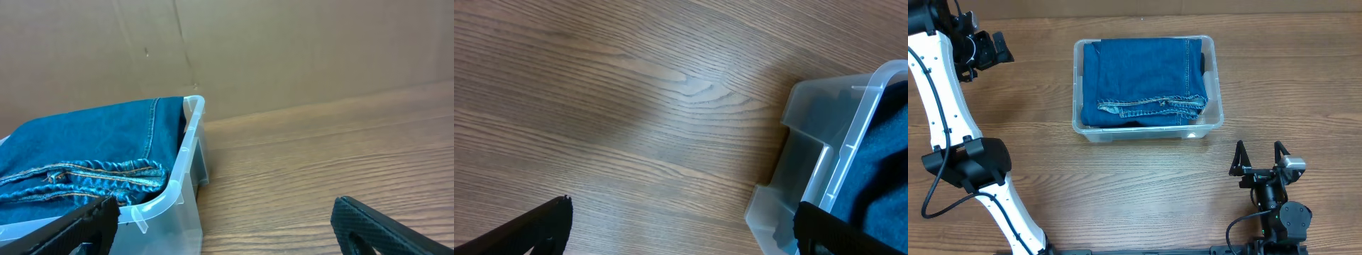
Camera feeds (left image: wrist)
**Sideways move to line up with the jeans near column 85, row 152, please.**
left by 19.9cm

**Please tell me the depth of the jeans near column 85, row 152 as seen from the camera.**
32.4cm

